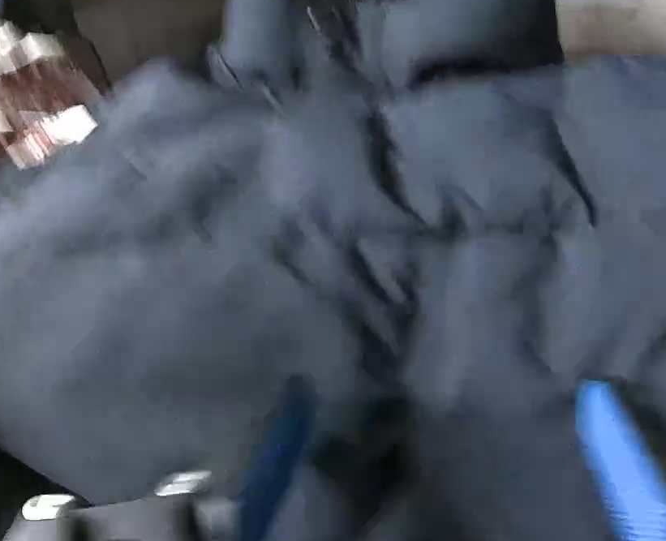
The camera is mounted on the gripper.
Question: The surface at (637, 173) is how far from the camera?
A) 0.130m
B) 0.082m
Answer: A) 0.130m

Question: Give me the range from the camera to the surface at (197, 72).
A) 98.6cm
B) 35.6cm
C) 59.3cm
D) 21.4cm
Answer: B) 35.6cm

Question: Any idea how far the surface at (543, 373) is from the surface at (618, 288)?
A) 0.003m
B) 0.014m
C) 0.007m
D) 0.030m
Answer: D) 0.030m

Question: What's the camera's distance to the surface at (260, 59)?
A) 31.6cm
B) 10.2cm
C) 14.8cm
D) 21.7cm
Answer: A) 31.6cm

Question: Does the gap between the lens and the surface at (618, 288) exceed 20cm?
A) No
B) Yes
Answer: A) No

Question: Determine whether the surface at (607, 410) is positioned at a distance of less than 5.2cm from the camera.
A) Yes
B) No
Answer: B) No

